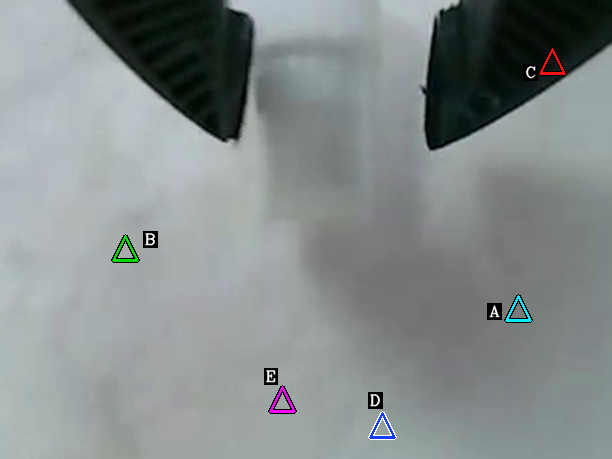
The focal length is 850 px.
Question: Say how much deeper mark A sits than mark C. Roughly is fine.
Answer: 4 cm

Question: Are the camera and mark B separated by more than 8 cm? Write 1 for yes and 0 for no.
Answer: 1

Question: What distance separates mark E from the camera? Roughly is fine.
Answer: 14 cm

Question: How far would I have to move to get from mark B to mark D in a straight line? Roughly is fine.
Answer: 6 cm

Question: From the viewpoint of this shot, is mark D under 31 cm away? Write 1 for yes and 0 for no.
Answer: 1

